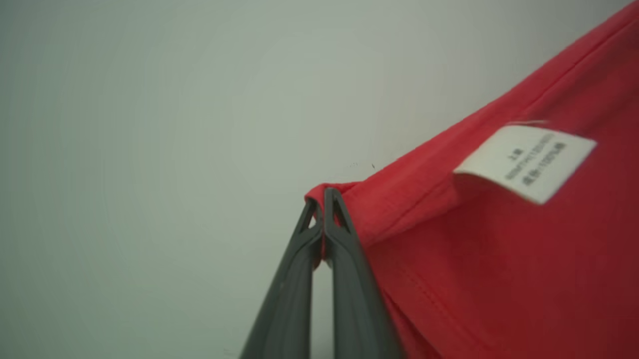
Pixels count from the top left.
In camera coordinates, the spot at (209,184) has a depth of 34.2 cm.
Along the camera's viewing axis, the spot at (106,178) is 32.3 cm out.
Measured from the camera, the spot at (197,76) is 34.2 cm away.
